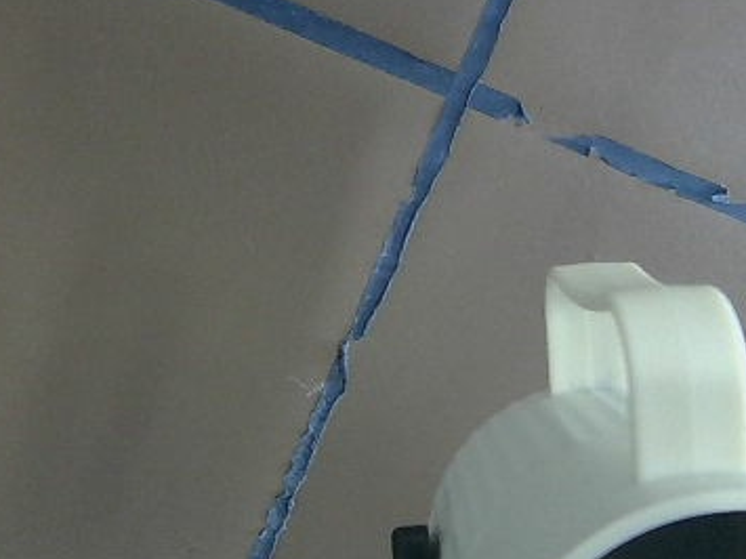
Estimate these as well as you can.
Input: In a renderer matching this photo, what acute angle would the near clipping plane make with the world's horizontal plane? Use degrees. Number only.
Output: 22
